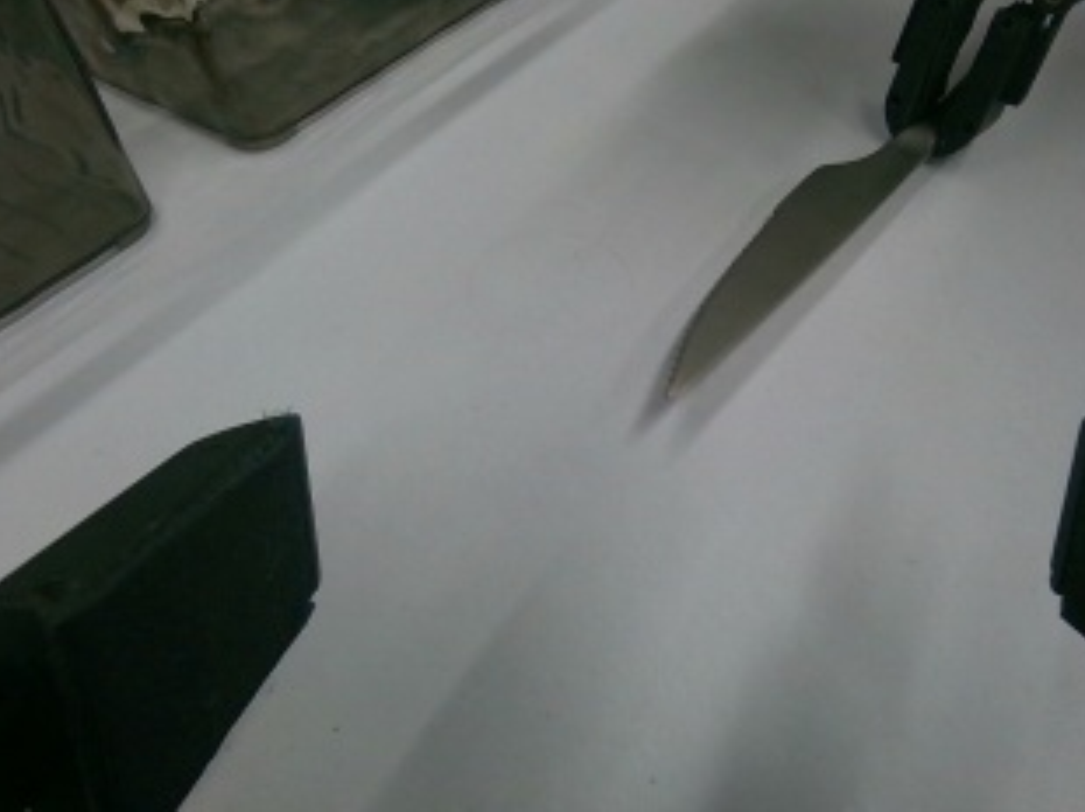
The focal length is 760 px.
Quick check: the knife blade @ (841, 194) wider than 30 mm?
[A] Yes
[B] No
B
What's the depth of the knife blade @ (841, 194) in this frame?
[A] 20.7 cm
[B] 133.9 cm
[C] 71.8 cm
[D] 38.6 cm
A
